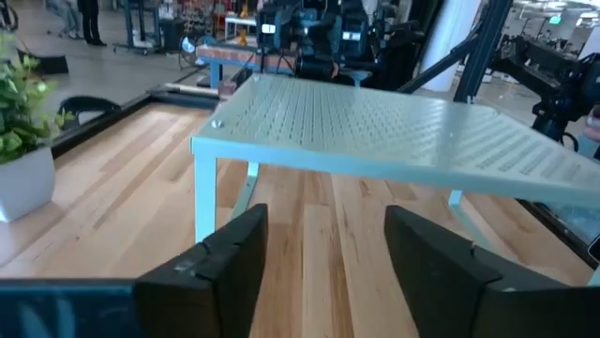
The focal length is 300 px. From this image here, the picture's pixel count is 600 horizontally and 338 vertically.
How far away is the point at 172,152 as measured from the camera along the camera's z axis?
505mm

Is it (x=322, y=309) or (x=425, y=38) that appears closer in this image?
(x=322, y=309)

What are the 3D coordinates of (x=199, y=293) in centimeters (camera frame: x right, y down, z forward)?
(-1.8, 2.1, 5.2)

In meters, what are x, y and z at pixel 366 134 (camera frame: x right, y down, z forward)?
(0.051, -0.030, 0.245)

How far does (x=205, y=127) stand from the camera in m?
0.214

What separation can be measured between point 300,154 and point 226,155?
48 millimetres

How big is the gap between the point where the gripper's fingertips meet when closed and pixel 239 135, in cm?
12.0

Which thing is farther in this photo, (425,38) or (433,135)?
(425,38)

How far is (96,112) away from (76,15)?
5.537m

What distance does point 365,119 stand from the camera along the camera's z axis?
0.930ft

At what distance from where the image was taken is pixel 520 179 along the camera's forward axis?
0.664ft

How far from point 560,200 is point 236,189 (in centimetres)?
35.2

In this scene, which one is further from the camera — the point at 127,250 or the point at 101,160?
the point at 101,160

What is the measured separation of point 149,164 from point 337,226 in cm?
29.9

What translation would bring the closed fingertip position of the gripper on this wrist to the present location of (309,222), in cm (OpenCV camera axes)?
(-0.1, 4.5, 27.7)

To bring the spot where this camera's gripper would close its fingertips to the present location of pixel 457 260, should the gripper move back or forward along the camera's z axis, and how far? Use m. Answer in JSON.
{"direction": "back", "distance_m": 0.043}

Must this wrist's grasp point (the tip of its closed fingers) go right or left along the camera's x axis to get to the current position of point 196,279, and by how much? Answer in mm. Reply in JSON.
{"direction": "left", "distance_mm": 31}

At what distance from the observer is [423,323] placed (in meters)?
0.082

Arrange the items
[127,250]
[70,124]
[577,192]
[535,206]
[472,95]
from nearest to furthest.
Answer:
[577,192] → [127,250] → [535,206] → [70,124] → [472,95]

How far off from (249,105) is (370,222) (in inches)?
8.93

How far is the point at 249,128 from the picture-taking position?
0.223m

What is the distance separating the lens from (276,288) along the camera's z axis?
0.945ft

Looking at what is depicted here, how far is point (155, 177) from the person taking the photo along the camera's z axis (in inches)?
16.98

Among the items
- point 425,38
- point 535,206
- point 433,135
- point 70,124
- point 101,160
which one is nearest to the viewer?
point 433,135

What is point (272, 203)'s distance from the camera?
41.5 centimetres

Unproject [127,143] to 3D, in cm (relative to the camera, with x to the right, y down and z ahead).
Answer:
(-29.9, -4.8, 51.4)

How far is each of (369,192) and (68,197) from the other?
403 millimetres
